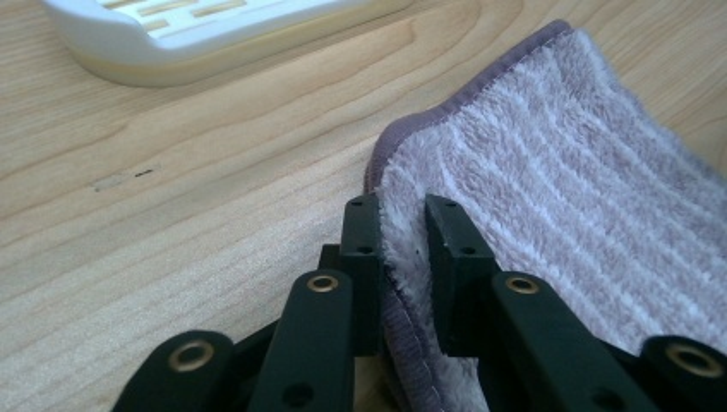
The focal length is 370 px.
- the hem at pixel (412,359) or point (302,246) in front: hem at pixel (412,359)
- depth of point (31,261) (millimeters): 98
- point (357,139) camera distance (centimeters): 13.7
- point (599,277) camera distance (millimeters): 104
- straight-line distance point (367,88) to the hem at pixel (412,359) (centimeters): 11.0
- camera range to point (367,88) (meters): 0.152
